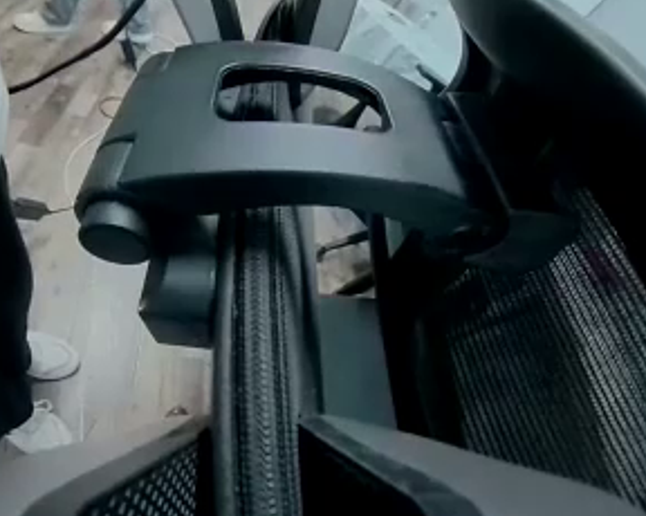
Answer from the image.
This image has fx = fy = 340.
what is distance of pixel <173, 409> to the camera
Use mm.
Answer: 896
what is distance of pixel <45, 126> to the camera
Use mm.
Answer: 1030
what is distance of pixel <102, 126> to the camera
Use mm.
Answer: 1191
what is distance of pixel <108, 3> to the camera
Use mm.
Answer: 1617
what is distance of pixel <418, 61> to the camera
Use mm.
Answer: 1423
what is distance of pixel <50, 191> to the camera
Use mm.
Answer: 946
